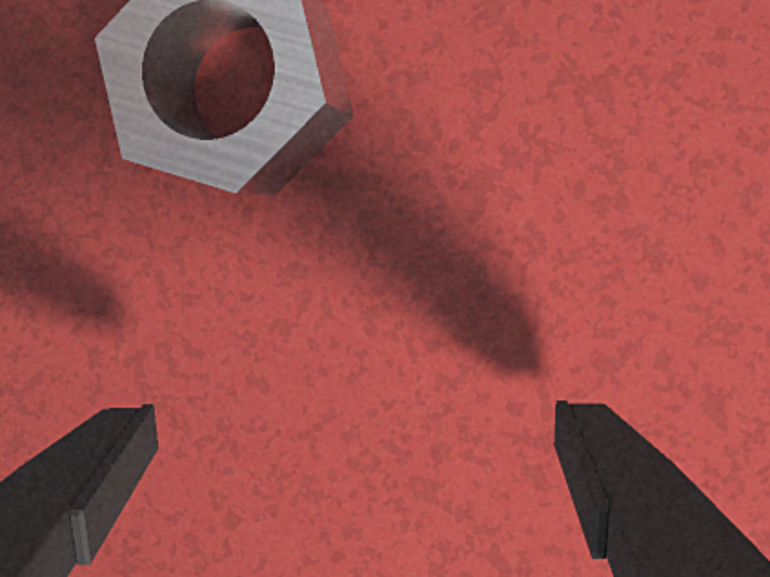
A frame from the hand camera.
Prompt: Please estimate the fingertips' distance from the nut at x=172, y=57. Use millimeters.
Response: 76 mm.

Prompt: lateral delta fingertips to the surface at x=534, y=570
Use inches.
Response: Right 1.3 in.

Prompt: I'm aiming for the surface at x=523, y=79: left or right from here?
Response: Right.

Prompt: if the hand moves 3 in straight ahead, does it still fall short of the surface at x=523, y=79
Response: No.

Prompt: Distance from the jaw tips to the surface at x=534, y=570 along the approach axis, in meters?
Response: 0.006 m.

